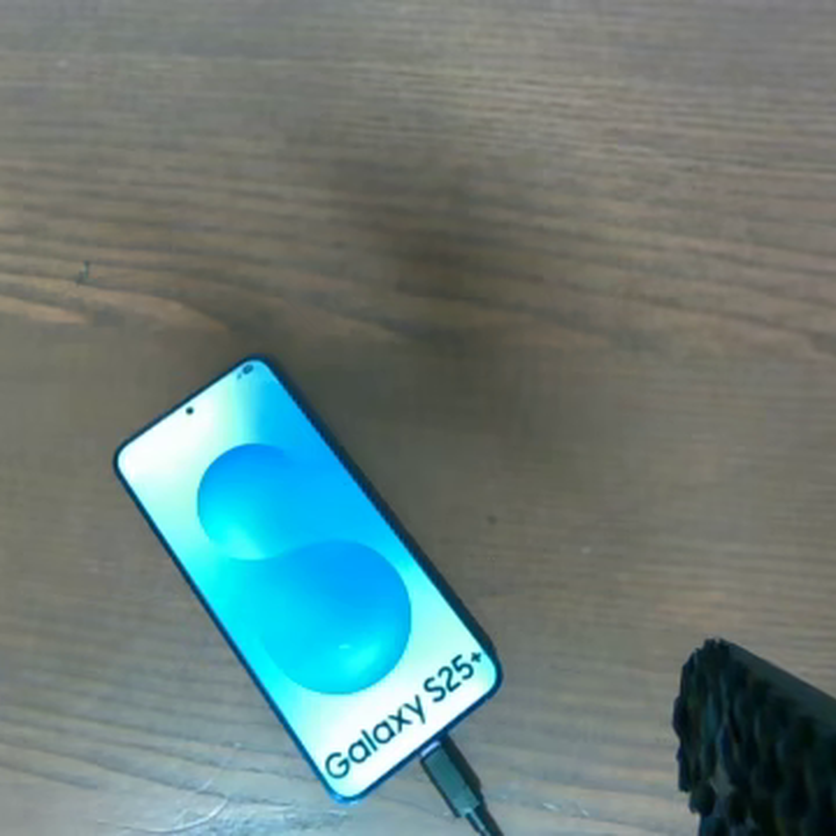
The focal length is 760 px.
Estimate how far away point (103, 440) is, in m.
0.306
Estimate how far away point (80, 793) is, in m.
0.268
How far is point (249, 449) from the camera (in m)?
0.290
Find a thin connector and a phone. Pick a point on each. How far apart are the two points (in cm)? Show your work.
Thin connector: pixel (442, 758), depth ≈ 26.3 cm
Phone: pixel (358, 642), depth ≈ 26.8 cm
Offset across the image ≈ 4.9 cm
Depth offset = 26.8 − 26.3 = 0.5 cm
Distance = √(offset across the image² + depth offset²) = √(4.9² + 0.5²) = 4.9 cm
